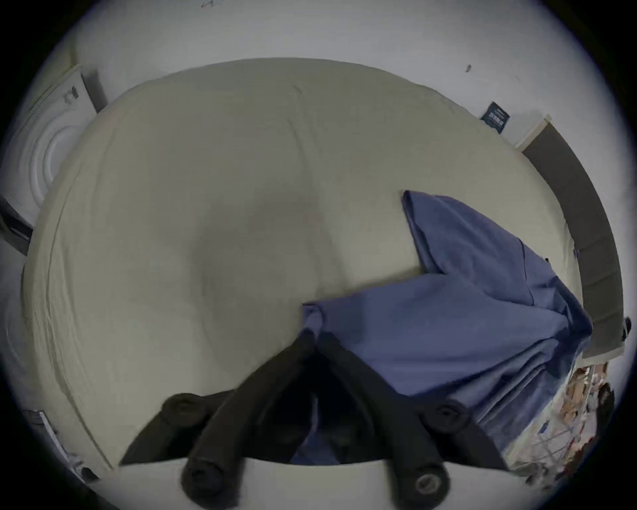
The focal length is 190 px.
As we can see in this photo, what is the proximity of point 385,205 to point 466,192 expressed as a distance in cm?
15.7

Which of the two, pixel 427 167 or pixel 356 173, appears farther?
pixel 427 167

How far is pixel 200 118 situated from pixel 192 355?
27.2 centimetres

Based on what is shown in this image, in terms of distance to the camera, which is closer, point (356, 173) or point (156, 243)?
point (156, 243)

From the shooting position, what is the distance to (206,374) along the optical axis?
0.096 m

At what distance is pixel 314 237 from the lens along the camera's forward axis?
140 millimetres

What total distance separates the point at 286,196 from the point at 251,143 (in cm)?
8.1

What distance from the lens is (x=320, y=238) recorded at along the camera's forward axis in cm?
14.0

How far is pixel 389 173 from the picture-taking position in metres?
0.178

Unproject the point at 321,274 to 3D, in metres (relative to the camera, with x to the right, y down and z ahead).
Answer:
(0.002, 0.013, 0.131)

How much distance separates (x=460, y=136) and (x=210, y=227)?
1.591 ft

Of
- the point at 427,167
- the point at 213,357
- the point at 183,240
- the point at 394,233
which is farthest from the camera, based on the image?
the point at 427,167

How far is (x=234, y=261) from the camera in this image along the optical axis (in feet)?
0.409

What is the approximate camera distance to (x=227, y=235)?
13.0 cm

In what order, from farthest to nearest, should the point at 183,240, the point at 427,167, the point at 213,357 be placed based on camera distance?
the point at 427,167 > the point at 183,240 > the point at 213,357

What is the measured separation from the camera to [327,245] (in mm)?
139

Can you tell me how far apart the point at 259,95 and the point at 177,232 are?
239mm

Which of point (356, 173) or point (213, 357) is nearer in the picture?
point (213, 357)

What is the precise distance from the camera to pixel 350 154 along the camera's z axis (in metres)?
0.178

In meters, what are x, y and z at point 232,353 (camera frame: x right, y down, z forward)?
(-0.057, 0.064, 0.105)

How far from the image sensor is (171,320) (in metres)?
0.103

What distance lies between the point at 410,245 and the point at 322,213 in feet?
0.267

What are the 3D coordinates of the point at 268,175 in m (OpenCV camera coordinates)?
(-0.045, -0.071, 0.153)
